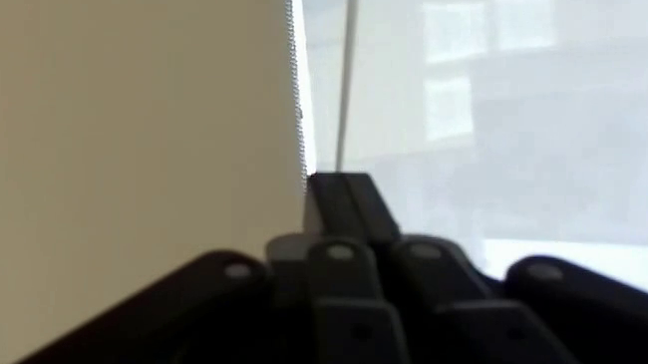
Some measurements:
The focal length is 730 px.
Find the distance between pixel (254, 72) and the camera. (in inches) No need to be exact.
34 inches
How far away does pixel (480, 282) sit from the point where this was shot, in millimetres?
126 millimetres
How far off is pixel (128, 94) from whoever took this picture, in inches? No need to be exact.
33 inches
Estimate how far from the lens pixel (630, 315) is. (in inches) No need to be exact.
5 inches
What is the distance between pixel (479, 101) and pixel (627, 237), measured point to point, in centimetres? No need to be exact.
25 centimetres
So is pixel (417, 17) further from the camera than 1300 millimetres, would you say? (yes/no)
No
